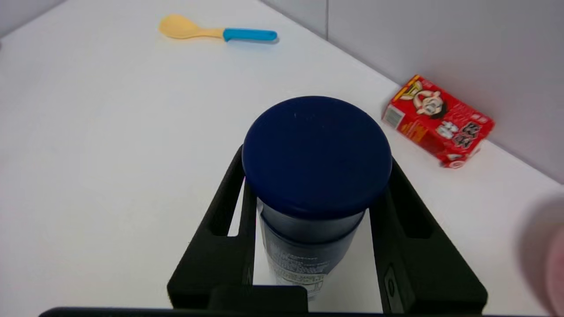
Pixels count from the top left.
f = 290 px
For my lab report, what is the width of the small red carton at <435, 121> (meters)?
Around 0.060 m.

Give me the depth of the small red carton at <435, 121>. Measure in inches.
Around 11.1 in.

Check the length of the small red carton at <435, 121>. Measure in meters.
Around 0.096 m.

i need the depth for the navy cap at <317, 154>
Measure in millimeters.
Around 108 mm.

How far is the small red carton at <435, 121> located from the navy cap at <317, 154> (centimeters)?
Around 22.5 cm.

